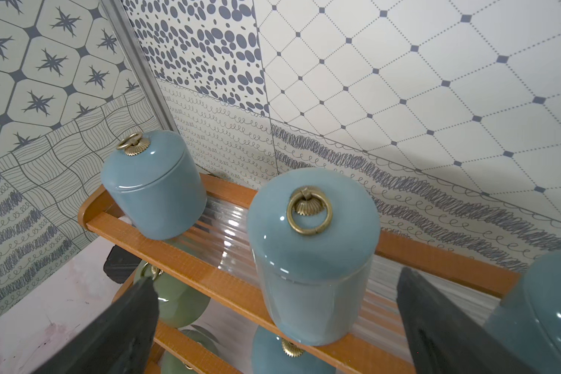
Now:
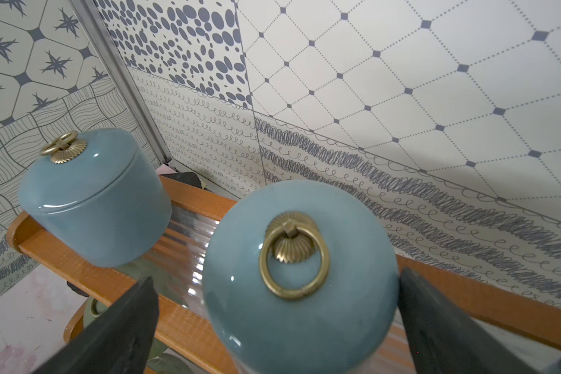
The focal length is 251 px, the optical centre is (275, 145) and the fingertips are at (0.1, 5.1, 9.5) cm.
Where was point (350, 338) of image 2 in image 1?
[345, 257]
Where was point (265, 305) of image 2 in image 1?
[290, 238]
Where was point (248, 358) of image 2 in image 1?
[280, 267]
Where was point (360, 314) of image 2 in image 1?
[352, 245]
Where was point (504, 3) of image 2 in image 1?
[473, 33]
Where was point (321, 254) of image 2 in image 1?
[327, 208]
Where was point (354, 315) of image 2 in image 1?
[348, 245]
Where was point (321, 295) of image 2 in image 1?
[327, 233]
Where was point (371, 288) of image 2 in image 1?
[359, 232]
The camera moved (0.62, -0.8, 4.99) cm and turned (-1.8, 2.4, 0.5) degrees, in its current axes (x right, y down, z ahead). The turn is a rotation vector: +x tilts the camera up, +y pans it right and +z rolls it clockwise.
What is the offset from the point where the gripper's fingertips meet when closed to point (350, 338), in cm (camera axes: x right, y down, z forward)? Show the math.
Same point in image 1: (345, 257)
Lens distortion: small
Corrected for the turn = (345, 257) rotated by (1.8, -2.4, -0.5) degrees = (334, 246)
Disparity in y = 246 - 338 = -92 px
Pixels from centre = 246 - 145 = 101 px
Depth = (focal length × move down - pixels from centre × move ahead) / disparity = (251 × (-0.8) - 101 × 4.99) / (-92) = (-200.8 - 503.99) / (-92) = -704.79 / (-92) = 7.7 cm
Right of the camera ≈ 2.3 cm
Down from the camera ≈ 5.5 cm
Offset = (right, down, depth) - fingertips = (2.3, 5.5, 7.7) - (0.1, 5.1, 9.5) = (2.2, 0.4, -1.8) cm
Is that point where the fingertips would close? maybe
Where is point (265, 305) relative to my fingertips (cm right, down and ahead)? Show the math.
Same point in image 1: (290, 238)
Lens distortion: small
Corrected for the turn = (290, 238) rotated by (1.8, -2.4, -0.5) degrees = (280, 229)
Disparity in y = 229 - 305 = -76 px
Pixels from centre = 229 - 145 = 84 px
Depth = (focal length × move down - pixels from centre × move ahead) / disparity = (251 × (-0.8) - 84 × 4.99) / (-76) = (-200.8 - 419.16) / (-76) = -619.96 / (-76) = 8.2 cm
Right of the camera ≈ -0.3 cm
Down from the camera ≈ 4.9 cm
Offset = (right, down, depth) - fingertips = (-0.3, 4.9, 8.2) - (0.1, 5.1, 9.5) = (-0.4, -0.2, -1.3) cm
Is that point where the fingertips would close? yes
